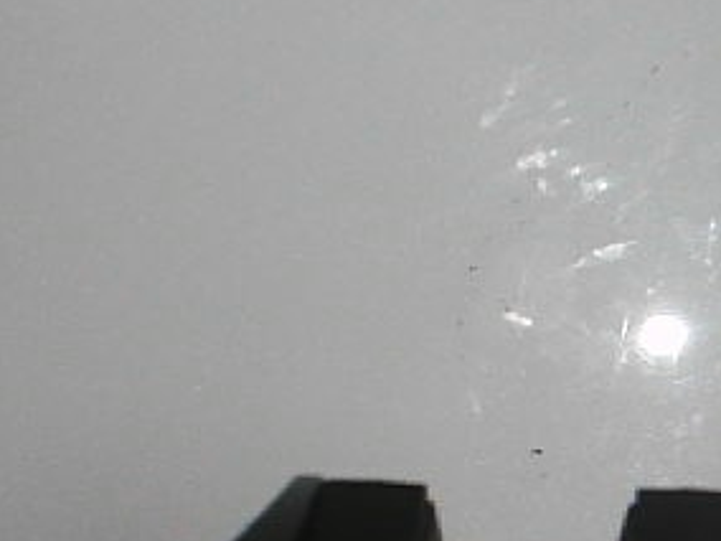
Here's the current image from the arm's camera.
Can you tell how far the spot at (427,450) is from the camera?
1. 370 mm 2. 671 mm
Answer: 1. 370 mm
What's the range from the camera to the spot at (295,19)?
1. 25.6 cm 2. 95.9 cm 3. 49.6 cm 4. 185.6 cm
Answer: 3. 49.6 cm
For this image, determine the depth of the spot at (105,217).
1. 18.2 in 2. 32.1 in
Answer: 1. 18.2 in
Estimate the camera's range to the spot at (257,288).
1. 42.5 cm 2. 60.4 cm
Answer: 1. 42.5 cm
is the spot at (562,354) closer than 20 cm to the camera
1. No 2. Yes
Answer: 1. No
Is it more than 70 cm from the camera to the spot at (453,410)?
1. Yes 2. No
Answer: 2. No
